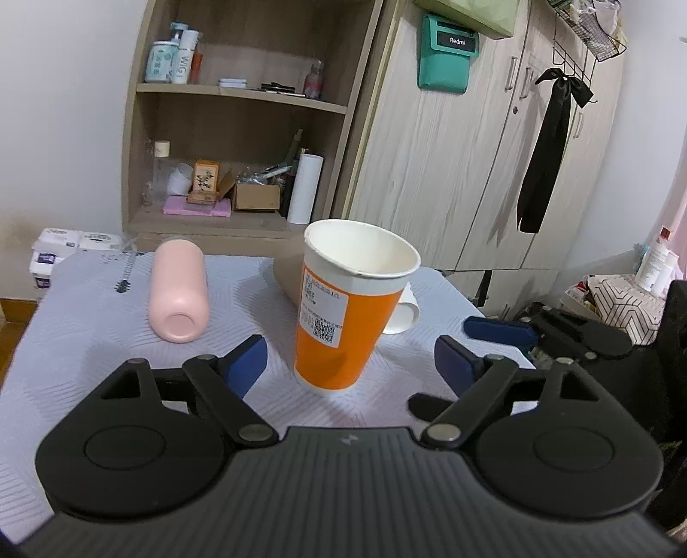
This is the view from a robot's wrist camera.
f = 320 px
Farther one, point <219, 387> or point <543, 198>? point <543, 198>
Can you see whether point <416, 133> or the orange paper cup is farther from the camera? Point <416, 133> is further.
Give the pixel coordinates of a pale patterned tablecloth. <107, 356>
